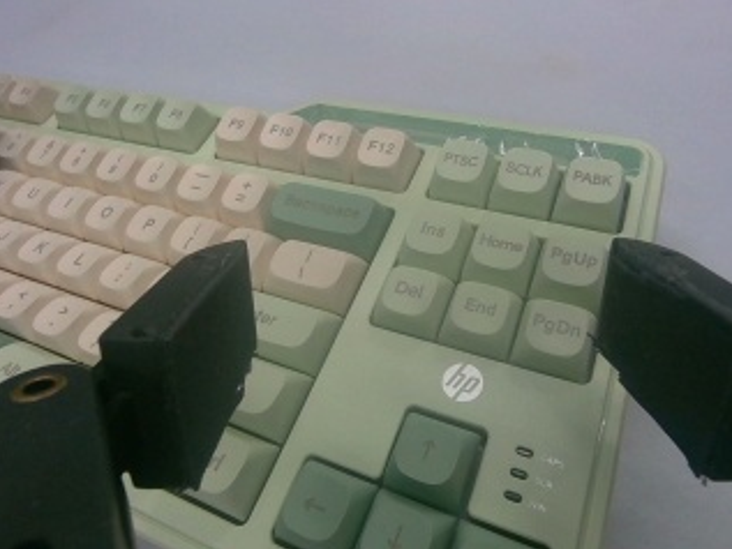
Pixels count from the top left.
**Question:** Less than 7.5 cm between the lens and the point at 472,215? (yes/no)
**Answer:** no

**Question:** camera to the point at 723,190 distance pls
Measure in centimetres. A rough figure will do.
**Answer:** 17 cm

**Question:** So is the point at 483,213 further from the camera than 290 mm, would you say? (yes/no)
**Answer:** no

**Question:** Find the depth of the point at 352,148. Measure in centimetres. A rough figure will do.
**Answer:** 16 cm

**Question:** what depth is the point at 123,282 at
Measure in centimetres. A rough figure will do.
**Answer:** 16 cm

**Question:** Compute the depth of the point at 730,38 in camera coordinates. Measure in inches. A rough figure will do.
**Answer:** 9 in

